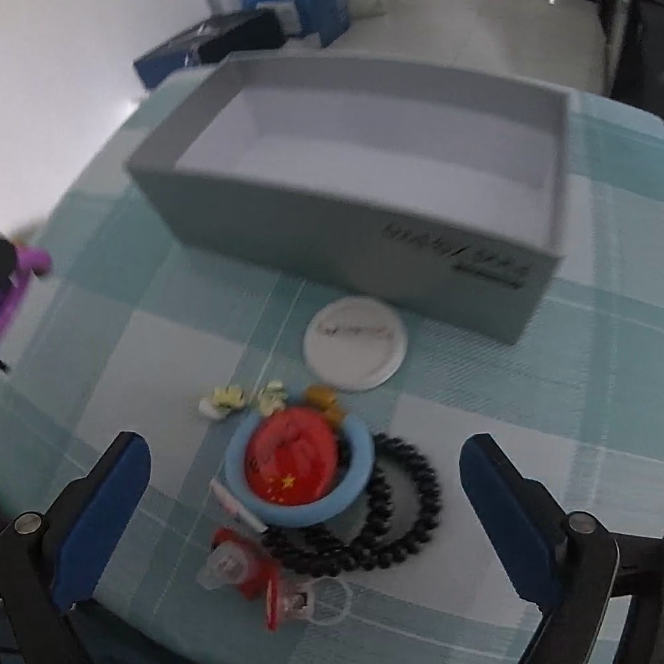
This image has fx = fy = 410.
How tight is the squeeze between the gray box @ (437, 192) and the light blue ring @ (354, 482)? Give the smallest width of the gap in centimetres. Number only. 5
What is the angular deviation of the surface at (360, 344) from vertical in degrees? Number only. 87
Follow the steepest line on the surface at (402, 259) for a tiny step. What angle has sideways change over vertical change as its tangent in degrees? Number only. 1
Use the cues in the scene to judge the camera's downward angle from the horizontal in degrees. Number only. 63
